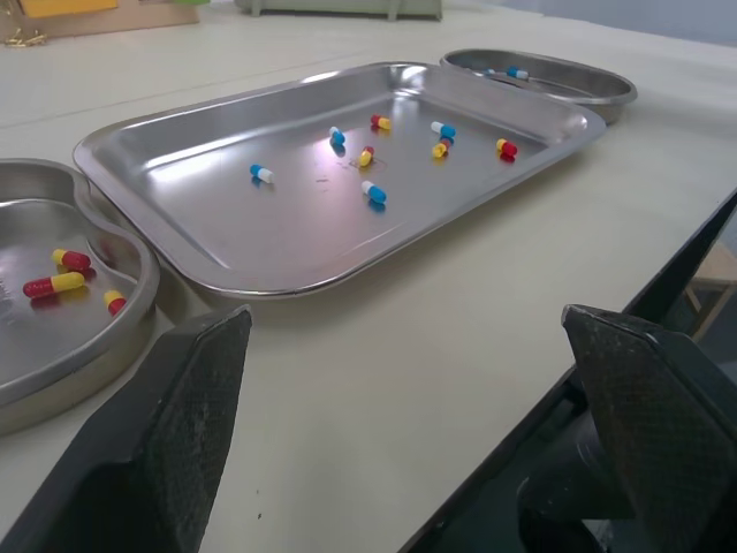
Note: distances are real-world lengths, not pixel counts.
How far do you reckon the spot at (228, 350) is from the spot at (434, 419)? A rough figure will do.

9 centimetres

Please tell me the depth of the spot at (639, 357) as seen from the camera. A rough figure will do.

8 centimetres

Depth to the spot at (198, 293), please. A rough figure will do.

19 centimetres

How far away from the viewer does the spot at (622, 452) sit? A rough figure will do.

8 centimetres

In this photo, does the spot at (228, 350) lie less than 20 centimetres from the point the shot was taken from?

Yes

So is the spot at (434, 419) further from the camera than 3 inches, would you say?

Yes

